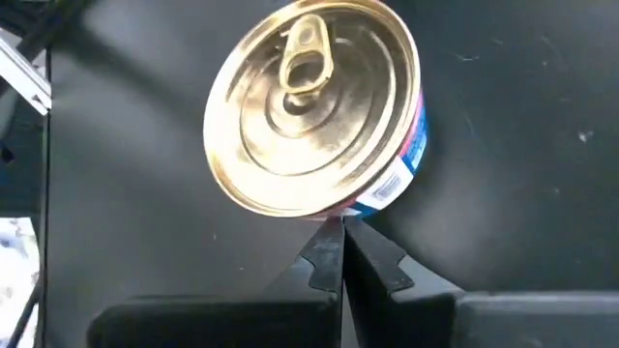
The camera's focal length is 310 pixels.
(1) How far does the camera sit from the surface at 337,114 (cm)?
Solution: ~10.4 cm
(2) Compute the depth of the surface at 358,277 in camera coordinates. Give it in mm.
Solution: ~81 mm
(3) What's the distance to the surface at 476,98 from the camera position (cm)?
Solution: ~12.7 cm
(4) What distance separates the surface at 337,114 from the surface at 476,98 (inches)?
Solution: ~2.5 in
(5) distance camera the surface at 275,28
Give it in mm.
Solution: ~122 mm
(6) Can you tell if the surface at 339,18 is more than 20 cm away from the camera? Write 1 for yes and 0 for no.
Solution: 0
